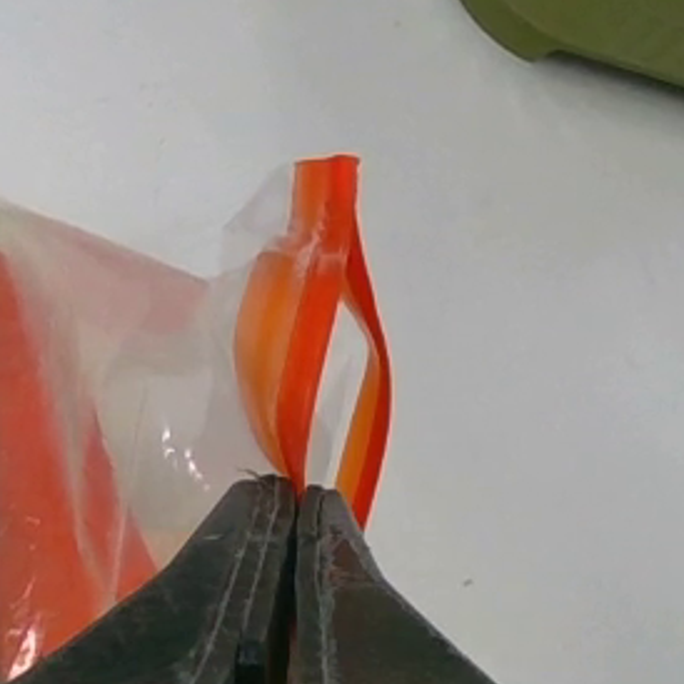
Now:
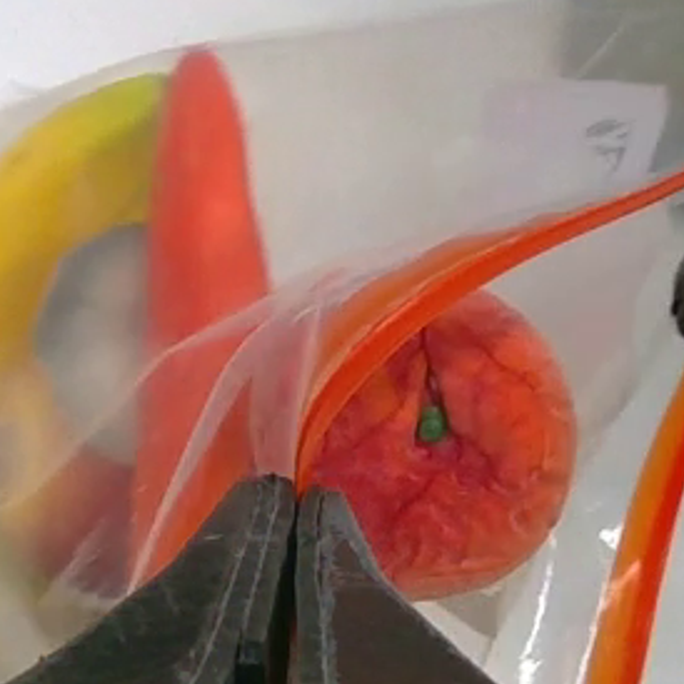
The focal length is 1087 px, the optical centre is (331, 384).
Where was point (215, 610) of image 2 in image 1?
on the gripper
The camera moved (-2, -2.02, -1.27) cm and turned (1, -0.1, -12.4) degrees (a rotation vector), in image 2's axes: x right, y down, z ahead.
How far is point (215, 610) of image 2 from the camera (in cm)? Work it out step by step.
Match in image 1: it moves with the camera, so can't triangulate
Depth ≈ 9.8 cm
